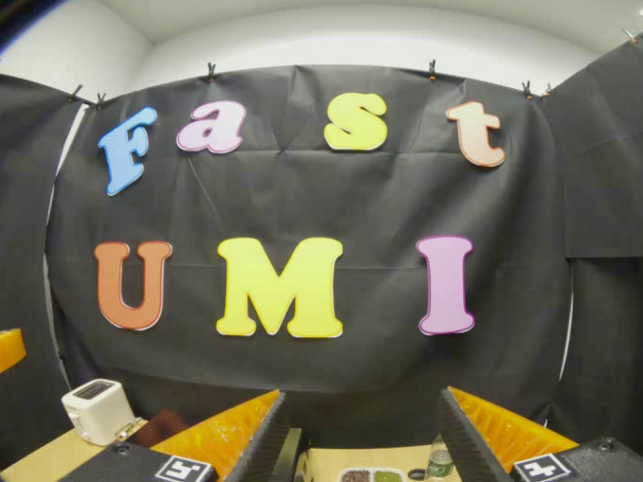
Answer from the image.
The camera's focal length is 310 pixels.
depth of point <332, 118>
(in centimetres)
It's 81.3 centimetres away.
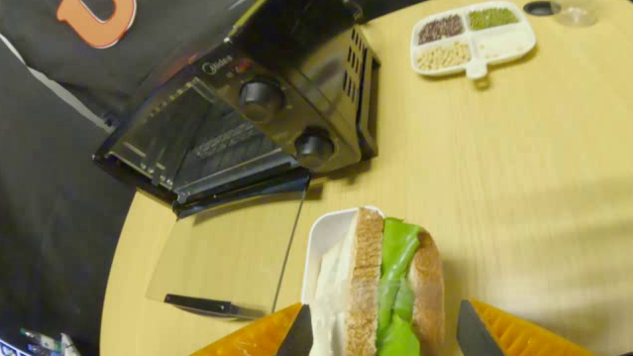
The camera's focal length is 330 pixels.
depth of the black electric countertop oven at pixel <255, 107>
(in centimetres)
It's 23.7 centimetres away.
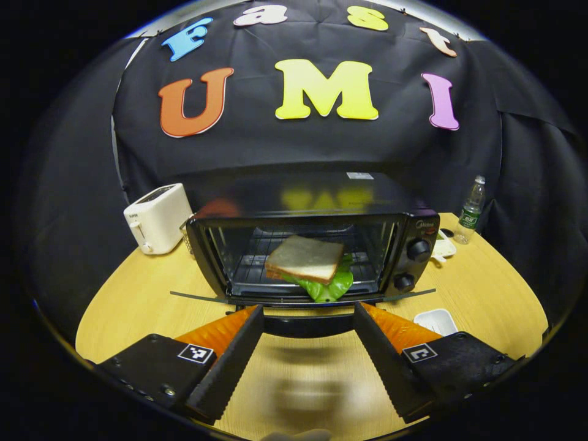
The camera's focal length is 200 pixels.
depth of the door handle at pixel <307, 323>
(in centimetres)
It's 14.0 centimetres away.
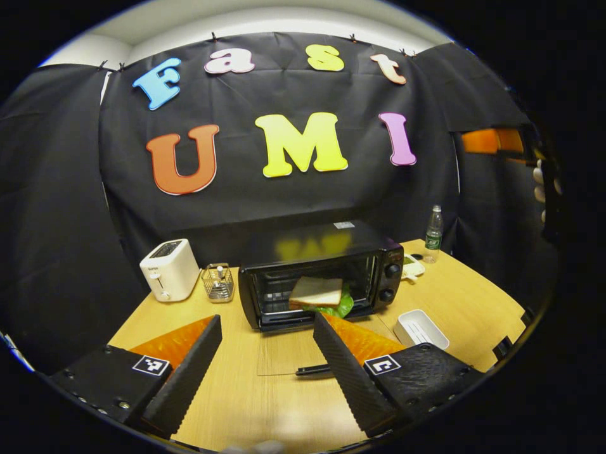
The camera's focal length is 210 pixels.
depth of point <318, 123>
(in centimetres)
It's 66.8 centimetres away.
